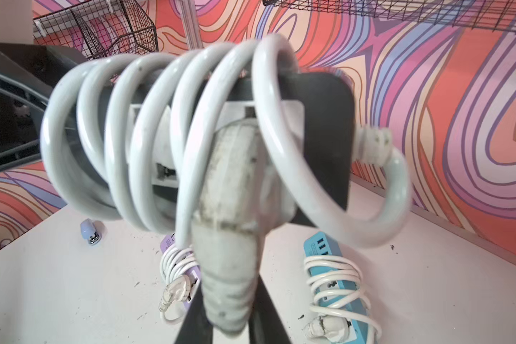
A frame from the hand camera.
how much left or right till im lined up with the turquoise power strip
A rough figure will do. Probably 15 centimeters to the right.
